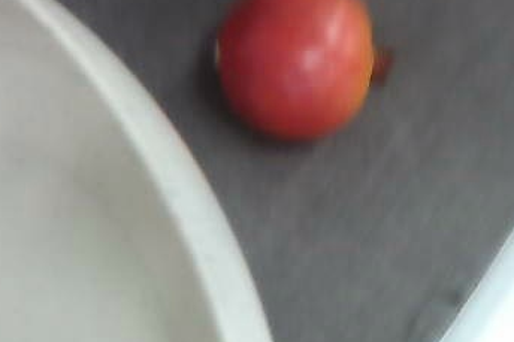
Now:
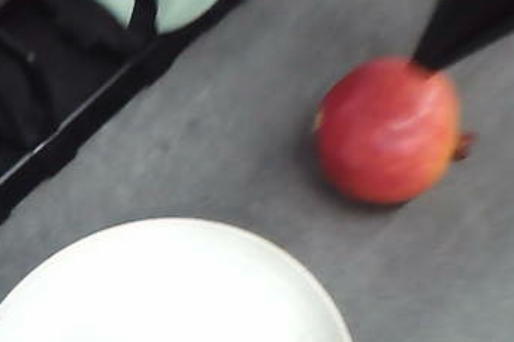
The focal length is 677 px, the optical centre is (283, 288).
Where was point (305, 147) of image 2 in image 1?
[209, 76]
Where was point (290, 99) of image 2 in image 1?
[188, 12]
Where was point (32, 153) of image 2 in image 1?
out of view
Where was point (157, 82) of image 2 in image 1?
hidden
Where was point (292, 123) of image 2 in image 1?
[193, 43]
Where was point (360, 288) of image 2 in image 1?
[288, 232]
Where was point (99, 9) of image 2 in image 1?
out of view
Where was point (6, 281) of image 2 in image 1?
out of view
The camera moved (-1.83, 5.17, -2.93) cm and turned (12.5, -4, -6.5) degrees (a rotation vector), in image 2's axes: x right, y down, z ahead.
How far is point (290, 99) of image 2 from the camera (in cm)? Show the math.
Same point in image 1: (188, 12)
Lens distortion: small
Corrected for the turn = (188, 12) rotated by (-12.5, 4, 6.5) degrees = (262, 168)
Parallax in y = 168 - 99 = 69 px
Pixels from centre = 168 - 288 = -120 px
Depth = (focal length * move down - pixels from centre * move ahead) / parallax = (677 * 5.17 - (-120) * (-2.93)) / 69 = (3500.09 - 351.6) / 69 = 3148.49 / 69 = 45.6 cm
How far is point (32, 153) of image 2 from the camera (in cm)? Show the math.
Same point in image 1: out of view, so can't triangulate
Depth by eye ~ 40.8 cm
